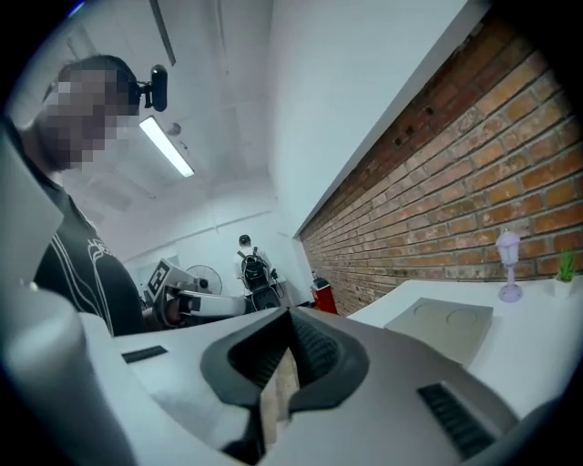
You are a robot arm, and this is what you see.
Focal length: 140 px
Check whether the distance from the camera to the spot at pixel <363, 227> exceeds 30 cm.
yep
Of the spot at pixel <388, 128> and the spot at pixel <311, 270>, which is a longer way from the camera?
the spot at pixel <311, 270>
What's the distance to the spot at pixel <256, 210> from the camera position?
264 cm
